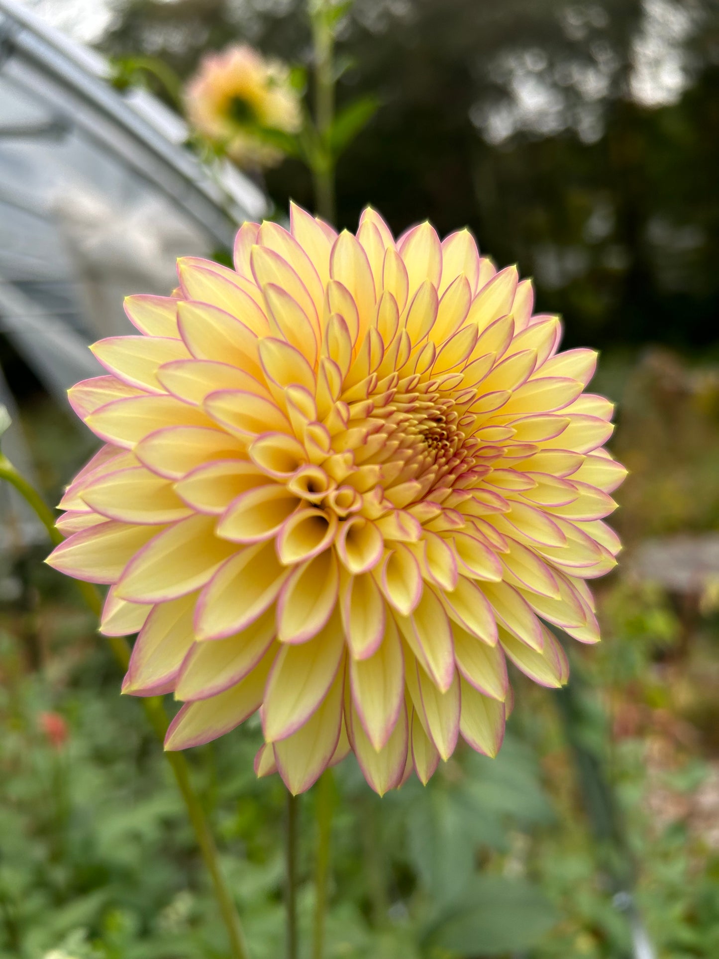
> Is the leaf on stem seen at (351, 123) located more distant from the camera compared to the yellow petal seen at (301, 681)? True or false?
true
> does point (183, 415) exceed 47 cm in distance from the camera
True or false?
false
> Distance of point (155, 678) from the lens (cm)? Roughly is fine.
approx. 20 cm
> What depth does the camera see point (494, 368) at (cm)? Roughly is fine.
approx. 24 cm
